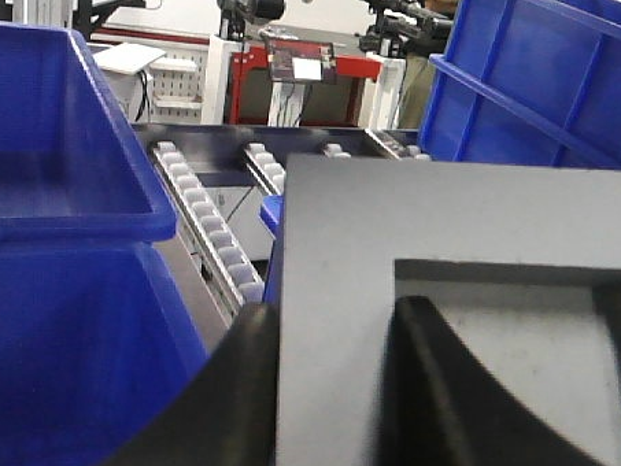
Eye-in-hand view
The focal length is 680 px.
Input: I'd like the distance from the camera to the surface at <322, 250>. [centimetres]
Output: Approximately 12.3 centimetres
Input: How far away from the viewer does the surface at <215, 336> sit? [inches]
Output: Approximately 22.8 inches
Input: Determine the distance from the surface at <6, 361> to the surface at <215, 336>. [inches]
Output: Approximately 6.3 inches
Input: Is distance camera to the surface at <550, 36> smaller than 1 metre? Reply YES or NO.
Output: YES
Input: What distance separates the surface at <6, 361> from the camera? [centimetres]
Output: Approximately 48.9 centimetres
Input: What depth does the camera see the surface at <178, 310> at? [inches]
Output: Approximately 17.2 inches
